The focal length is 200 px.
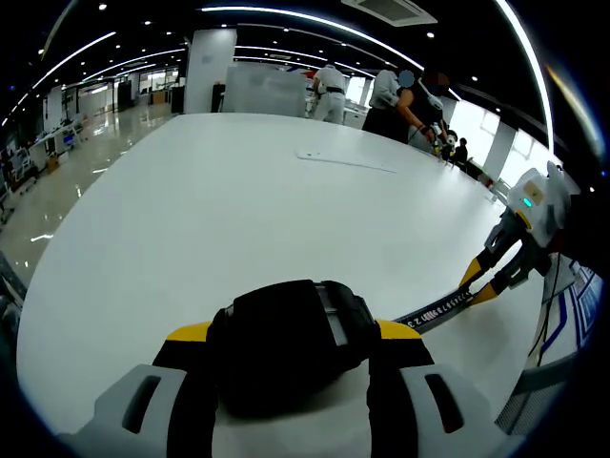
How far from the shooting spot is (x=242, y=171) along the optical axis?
1.124 feet

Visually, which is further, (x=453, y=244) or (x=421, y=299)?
(x=453, y=244)

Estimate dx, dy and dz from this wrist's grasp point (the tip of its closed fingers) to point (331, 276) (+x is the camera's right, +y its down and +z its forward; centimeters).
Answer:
(2.8, -1.3, 8.8)

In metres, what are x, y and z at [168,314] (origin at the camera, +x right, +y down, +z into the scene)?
(-0.113, 0.070, 0.135)

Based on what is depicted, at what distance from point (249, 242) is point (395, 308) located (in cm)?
17.3

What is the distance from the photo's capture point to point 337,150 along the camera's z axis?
0.56 meters

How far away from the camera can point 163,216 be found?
220 millimetres

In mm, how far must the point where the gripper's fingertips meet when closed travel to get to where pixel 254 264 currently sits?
98

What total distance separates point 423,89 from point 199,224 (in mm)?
1691

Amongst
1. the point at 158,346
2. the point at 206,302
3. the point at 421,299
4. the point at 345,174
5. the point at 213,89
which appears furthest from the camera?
the point at 213,89

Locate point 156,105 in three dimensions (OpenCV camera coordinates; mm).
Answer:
(-3678, -3255, 3390)

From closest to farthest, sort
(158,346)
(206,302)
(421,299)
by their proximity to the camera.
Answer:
(158,346) < (206,302) < (421,299)

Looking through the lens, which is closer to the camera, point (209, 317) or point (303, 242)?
point (209, 317)

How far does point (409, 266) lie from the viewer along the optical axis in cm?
23.6

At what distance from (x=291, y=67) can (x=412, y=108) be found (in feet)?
19.14

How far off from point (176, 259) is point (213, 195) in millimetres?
125

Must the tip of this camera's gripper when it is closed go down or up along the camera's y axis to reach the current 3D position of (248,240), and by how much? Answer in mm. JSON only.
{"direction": "up", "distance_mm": 49}

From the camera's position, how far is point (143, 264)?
0.531 ft

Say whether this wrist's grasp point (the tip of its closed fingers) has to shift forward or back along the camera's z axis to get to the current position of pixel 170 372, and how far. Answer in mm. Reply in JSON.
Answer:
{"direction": "back", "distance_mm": 63}

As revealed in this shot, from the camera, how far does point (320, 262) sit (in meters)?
0.21

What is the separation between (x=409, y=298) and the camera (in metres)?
0.20

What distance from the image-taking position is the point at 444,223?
1.186ft

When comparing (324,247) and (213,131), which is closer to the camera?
(324,247)

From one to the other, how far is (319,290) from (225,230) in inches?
6.94

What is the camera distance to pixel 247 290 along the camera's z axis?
6.80 inches

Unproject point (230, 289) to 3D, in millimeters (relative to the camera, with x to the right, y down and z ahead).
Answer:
(-63, 52, 170)

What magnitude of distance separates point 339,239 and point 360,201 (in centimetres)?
12.3
